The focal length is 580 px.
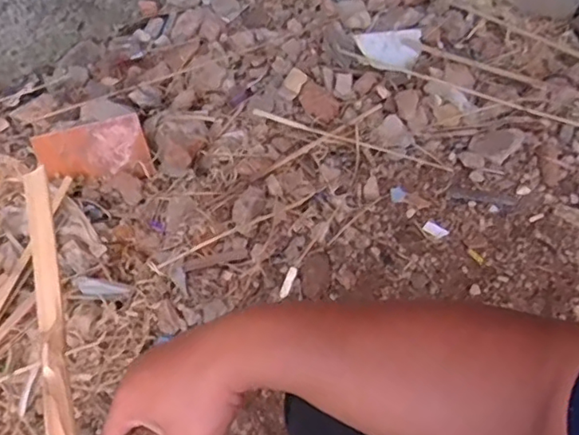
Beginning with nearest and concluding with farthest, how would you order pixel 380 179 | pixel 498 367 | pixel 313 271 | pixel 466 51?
pixel 498 367
pixel 313 271
pixel 380 179
pixel 466 51

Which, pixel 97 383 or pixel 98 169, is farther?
pixel 98 169

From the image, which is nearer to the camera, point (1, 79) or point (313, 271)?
point (313, 271)

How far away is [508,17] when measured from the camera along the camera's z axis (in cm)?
132.7

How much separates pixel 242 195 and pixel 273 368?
68.7cm

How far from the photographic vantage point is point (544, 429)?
14.07 inches

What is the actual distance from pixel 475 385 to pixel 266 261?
26.60 inches

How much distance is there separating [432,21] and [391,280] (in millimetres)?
731

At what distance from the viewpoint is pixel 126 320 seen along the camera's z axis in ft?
3.110

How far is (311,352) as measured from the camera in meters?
0.396

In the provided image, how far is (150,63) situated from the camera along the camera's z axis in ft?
4.421

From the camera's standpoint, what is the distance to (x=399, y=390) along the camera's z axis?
38.4 cm

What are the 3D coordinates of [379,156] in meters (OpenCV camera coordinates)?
(0.179, -0.123, 1.151)

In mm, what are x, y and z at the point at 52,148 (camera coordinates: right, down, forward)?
(-440, -130, 1070)

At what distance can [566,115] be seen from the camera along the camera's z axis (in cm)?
111.1

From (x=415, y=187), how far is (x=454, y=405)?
783 millimetres

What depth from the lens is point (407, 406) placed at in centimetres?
38.4

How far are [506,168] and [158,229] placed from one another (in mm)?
662

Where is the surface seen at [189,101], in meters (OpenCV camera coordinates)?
(-0.214, -0.249, 1.223)

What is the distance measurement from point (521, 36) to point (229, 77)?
2.218 feet

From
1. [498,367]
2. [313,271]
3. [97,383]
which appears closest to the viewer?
[498,367]

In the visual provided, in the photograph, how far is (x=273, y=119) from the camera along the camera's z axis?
46.50 inches

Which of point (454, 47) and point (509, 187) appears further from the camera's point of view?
point (454, 47)
